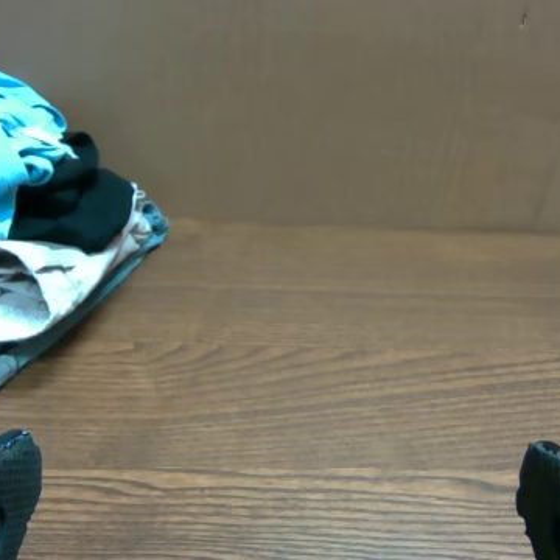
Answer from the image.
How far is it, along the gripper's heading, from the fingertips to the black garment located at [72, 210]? 31.0 cm
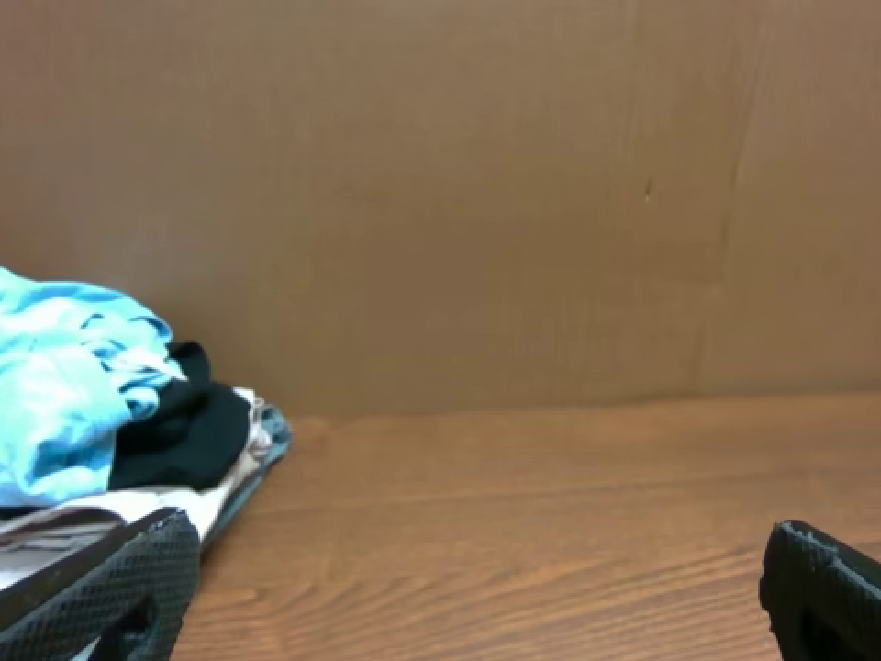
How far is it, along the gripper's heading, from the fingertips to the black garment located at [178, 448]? 26.4 cm
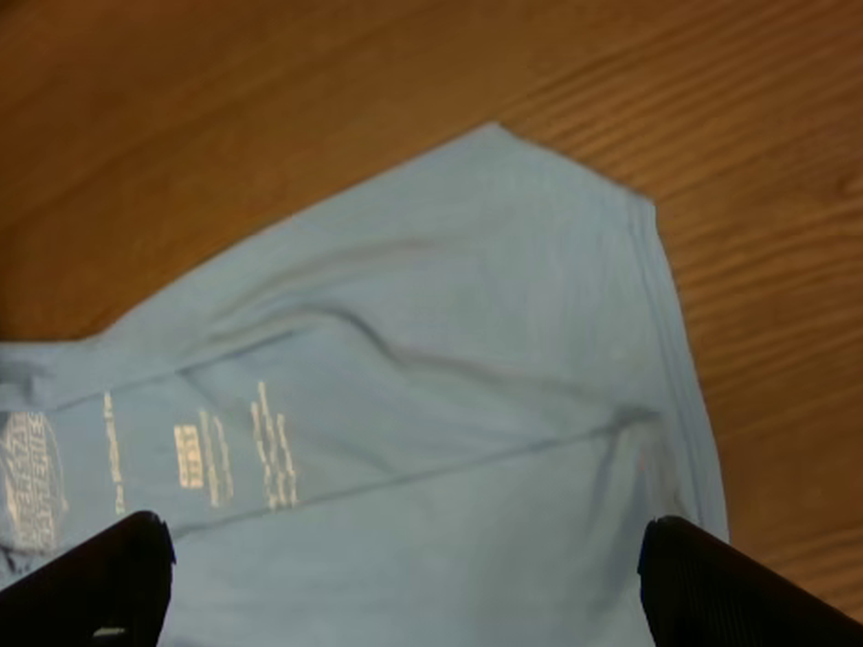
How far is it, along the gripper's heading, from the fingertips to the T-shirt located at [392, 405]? 24.1 cm
